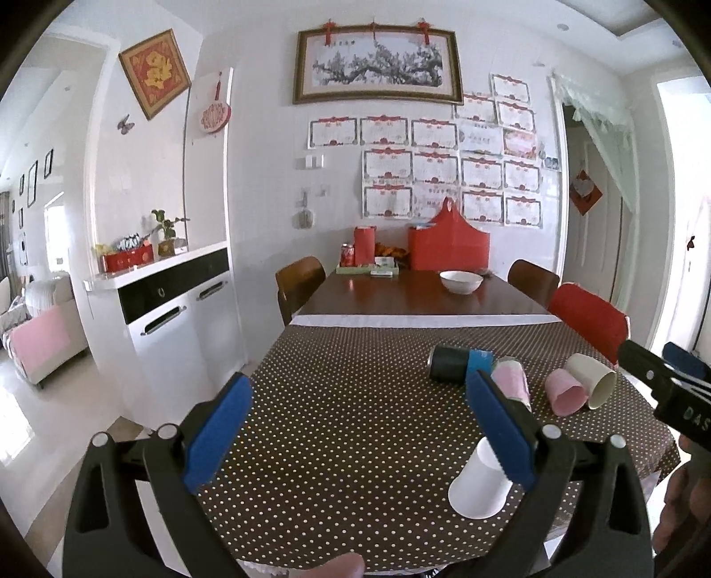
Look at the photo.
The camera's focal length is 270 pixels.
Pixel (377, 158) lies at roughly 1.37 m from the camera.
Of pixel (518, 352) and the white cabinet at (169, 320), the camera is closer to pixel (518, 352).
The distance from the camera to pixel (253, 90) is 1.26 m.
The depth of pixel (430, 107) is 1.24 m.
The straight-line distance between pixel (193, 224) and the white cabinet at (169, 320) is 0.80 m.
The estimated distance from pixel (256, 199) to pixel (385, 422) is 1.50 m.
